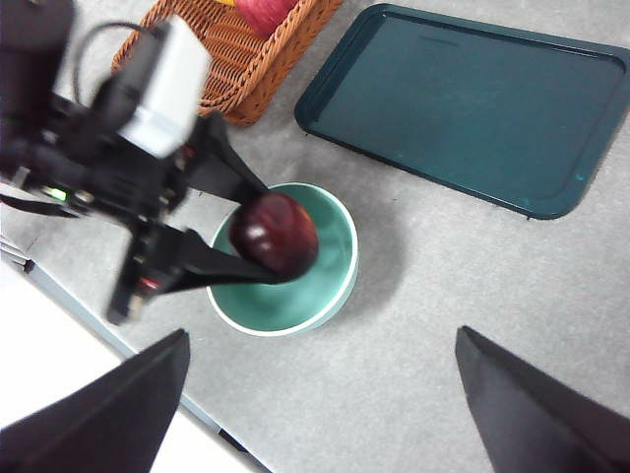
(1) Which horizontal and vertical shift centers the end effector on the dark teal tray at [472, 99], in millimetres?
Solution: The offset is 130 mm right and 42 mm up.
(2) Tell me how much farther the gripper must advance to line up with the dark teal tray at [472, 99]. Use millimetres.
Solution: Estimated 298 mm.
(3) Sideways, where's the plum at [278, 234] compared to the fingertips, in millimetres?
Solution: For the plum at [278, 234]: 30 mm left.
(4) Quick check: fingertips to the plum at [278, 234], along the approach axis, how far, in millimetres?
Solution: About 164 mm.
